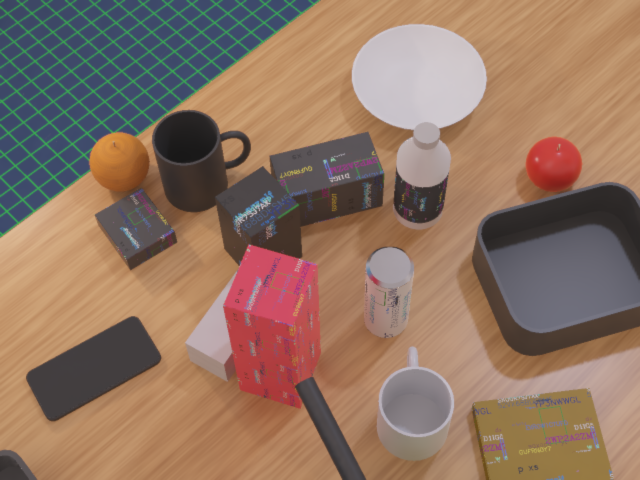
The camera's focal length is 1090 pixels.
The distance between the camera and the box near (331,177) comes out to 1.33 m.
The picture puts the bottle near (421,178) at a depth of 1.28 m.
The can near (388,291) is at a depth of 1.19 m.
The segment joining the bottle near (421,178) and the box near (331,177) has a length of 0.12 m.
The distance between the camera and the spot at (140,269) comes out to 1.35 m.
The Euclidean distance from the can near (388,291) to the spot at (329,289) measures 0.15 m.
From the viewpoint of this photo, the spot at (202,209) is 1.39 m away.
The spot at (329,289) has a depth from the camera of 1.33 m.
